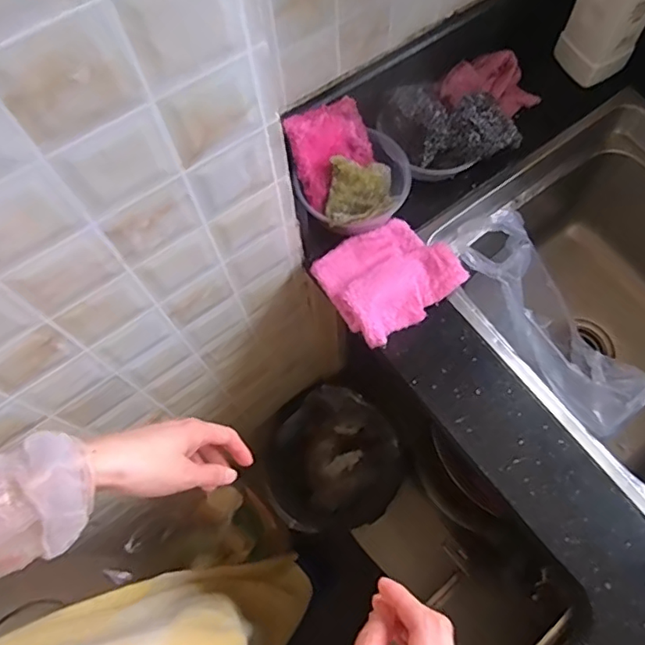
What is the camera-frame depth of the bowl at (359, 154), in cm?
66.5
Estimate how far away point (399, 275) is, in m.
0.64
